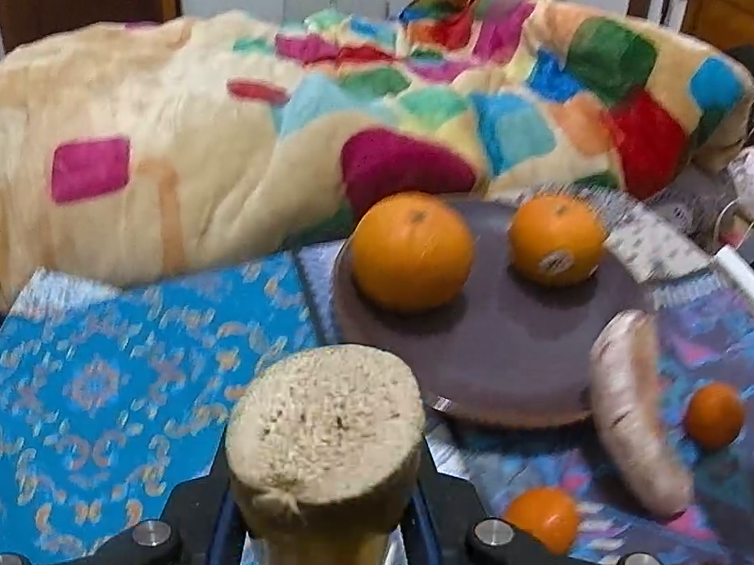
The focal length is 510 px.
the small orange located at (412, 250) camera distance (centimeters): 26
the plate camera distance (centimeters): 26
the colourful blanket located at (111, 153) camera distance (centimeters): 49
width across the small orange located at (412, 250) (centimeters): 7
est. distance the colourful blanket located at (111, 153) to the plate located at (498, 356) (centimeters): 44
